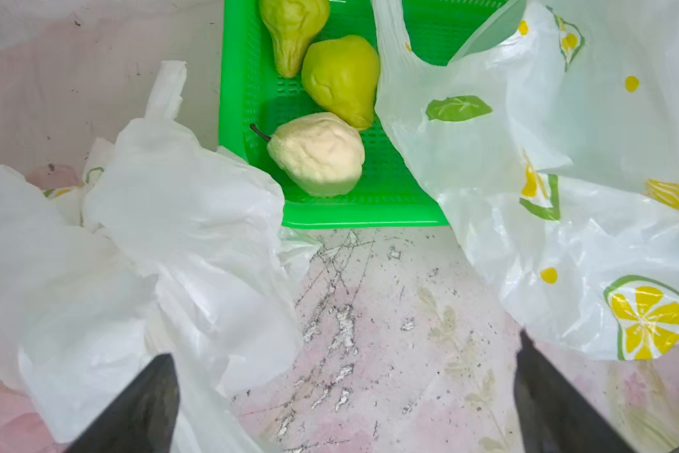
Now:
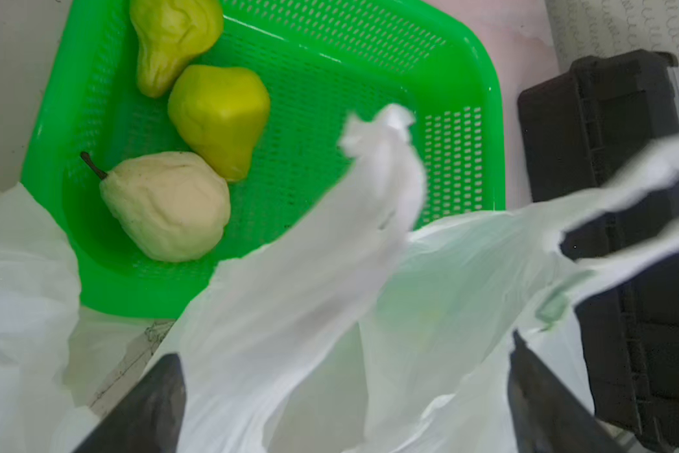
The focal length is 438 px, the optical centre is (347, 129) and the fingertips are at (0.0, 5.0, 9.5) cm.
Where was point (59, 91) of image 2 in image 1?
[229, 79]
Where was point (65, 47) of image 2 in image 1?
[226, 48]
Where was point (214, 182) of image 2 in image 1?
[347, 129]
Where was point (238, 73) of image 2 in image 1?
[349, 40]
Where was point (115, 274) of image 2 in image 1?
[293, 203]
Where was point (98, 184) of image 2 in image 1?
[265, 146]
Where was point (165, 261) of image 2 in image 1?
[323, 196]
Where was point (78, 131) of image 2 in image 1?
[246, 109]
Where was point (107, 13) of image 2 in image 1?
[247, 20]
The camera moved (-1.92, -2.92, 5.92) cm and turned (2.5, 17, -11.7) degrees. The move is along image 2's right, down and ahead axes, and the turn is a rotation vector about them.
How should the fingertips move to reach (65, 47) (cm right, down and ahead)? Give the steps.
In image 1: (226, 48)
Lens distortion: small, but non-square pixels can throw off triangulation
Depth ≈ 24.2 cm
Right of the camera ≈ -15.6 cm
Down from the camera ≈ -4.3 cm
From the fingertips = (right, down, depth) − fingertips = (-15.6, -4.3, 24.2) − (0.0, 5.0, 9.5) = (-15.6, -9.3, 14.7) cm
Between the fingers? no
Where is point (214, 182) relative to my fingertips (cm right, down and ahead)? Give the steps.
In image 1: (347, 129)
Lens distortion: small, but non-square pixels can throw off triangulation
Depth ≈ 30.7 cm
Right of the camera ≈ -9.3 cm
Down from the camera ≈ 3.5 cm
From the fingertips = (right, down, depth) − fingertips = (-9.3, 3.5, 30.7) − (0.0, 5.0, 9.5) = (-9.3, -1.5, 21.2) cm
Between the fingers? no
